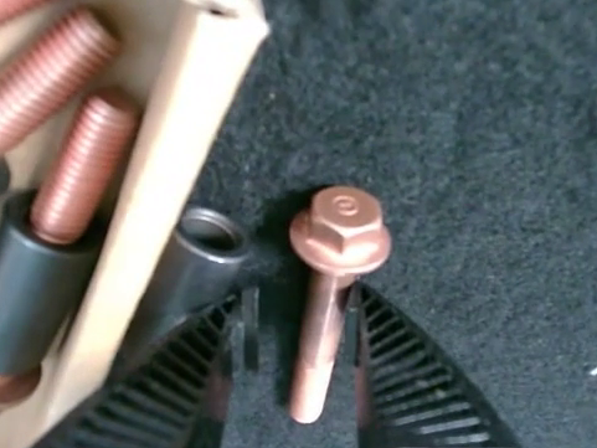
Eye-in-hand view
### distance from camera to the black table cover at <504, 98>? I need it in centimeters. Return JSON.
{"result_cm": 12.0}

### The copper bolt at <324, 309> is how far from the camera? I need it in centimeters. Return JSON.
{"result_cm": 14.0}

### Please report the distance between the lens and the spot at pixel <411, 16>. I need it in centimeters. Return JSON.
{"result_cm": 10.5}

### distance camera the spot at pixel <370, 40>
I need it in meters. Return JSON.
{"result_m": 0.107}

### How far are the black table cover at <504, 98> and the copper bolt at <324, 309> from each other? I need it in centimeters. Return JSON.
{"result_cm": 6.4}

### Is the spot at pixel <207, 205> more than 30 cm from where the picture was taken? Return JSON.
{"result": false}

